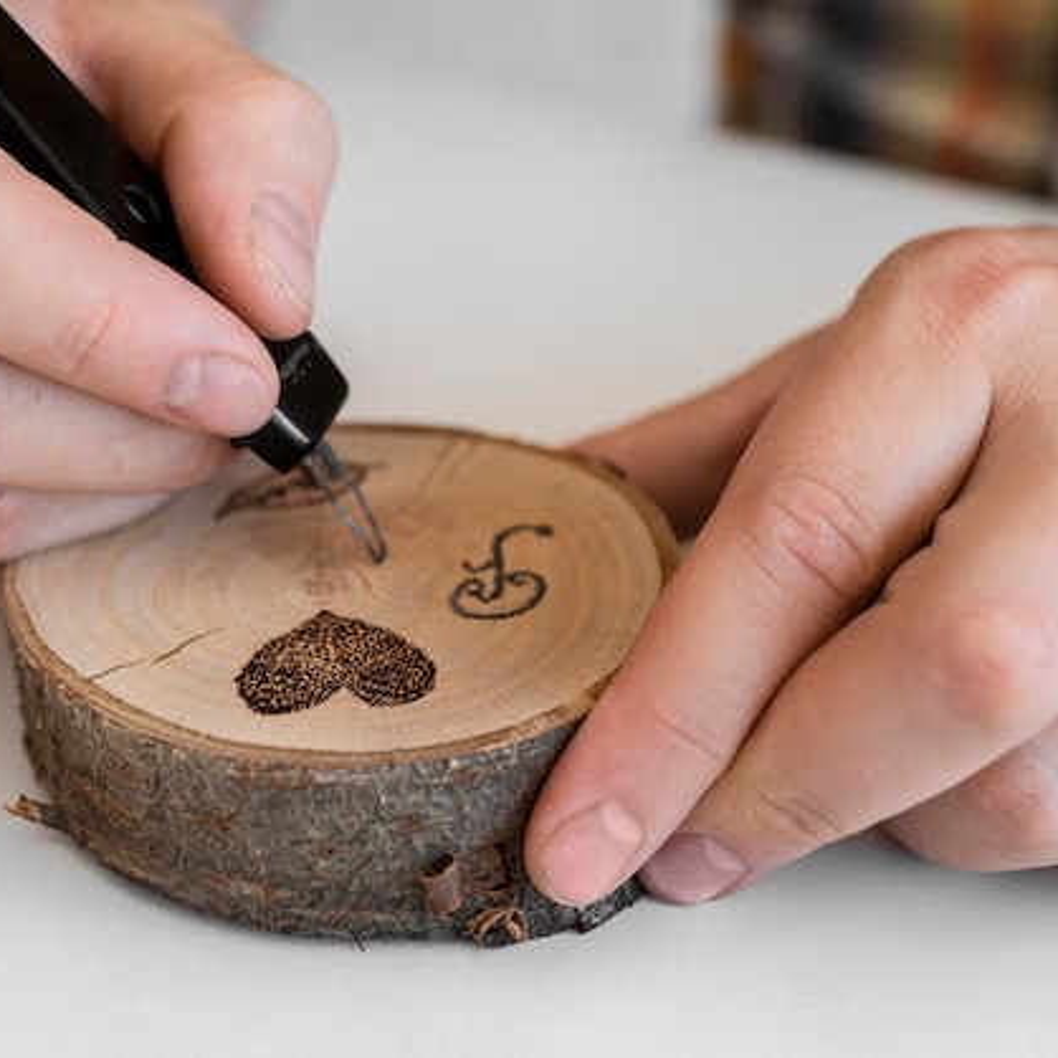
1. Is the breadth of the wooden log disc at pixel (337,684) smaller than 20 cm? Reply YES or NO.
YES.
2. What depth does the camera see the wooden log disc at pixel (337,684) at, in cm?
41
